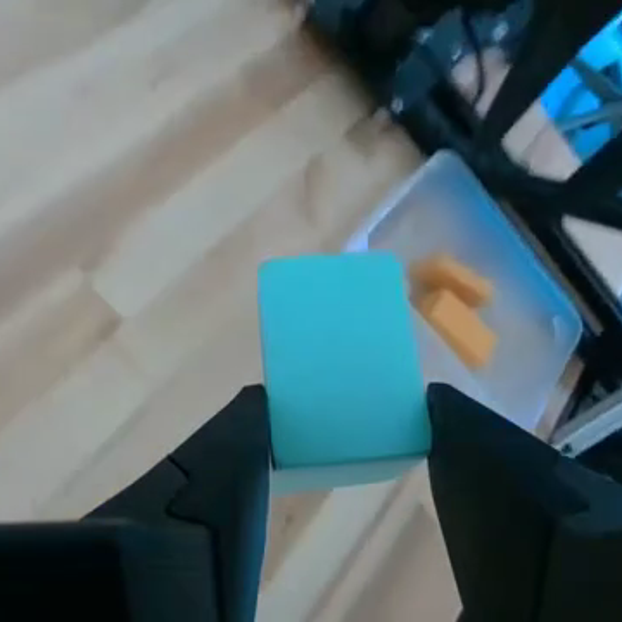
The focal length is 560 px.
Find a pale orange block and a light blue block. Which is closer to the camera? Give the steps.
Pale orange block: pixel (441, 273), depth ≈ 43.8 cm
Light blue block: pixel (341, 360), depth ≈ 10.5 cm
Depths: 10.5 < 43.8
Closer: light blue block
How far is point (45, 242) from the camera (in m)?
0.329
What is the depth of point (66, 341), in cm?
32.3
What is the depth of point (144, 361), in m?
0.342
